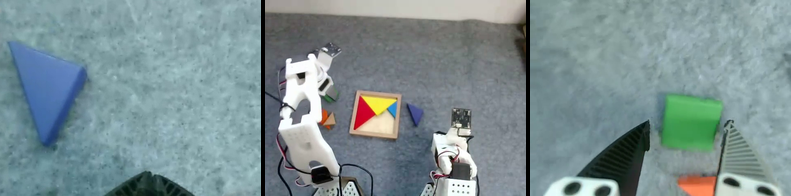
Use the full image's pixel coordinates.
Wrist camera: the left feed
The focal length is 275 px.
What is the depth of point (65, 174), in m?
0.145
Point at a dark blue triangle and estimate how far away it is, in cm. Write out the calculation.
Location: (47, 96)
Edge pixels: (25, 95), (86, 74)
Size in the image = sqrt((86 - 25)**2 + (95 - 74)**2) = 65 px
Physical size ~ 3.3 cm
Depth = focal length * physical size / size in the image = 275 * 3.3 / 65 = 14.0 cm
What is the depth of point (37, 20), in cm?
16.9
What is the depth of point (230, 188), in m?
0.141
